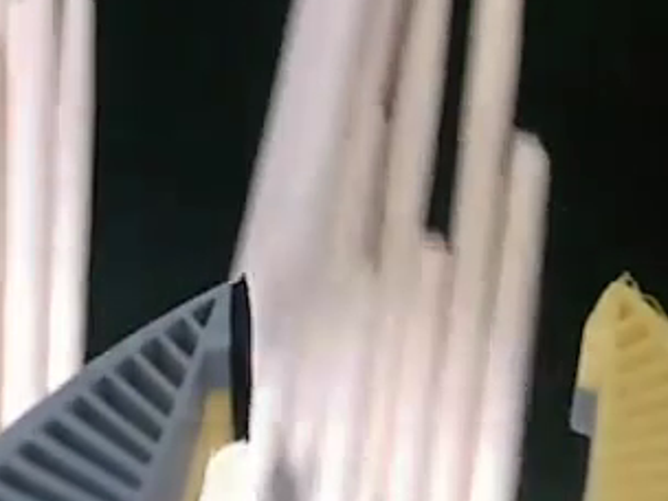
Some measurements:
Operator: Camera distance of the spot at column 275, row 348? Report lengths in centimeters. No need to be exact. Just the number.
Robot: 15
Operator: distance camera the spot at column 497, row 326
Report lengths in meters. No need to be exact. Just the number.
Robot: 0.14
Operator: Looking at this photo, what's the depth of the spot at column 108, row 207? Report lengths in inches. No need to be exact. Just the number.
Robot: 6
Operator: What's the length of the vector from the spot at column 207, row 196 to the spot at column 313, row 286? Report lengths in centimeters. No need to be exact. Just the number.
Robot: 2
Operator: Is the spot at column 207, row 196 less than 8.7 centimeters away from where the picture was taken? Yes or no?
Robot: no
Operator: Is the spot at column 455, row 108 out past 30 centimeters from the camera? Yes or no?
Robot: no
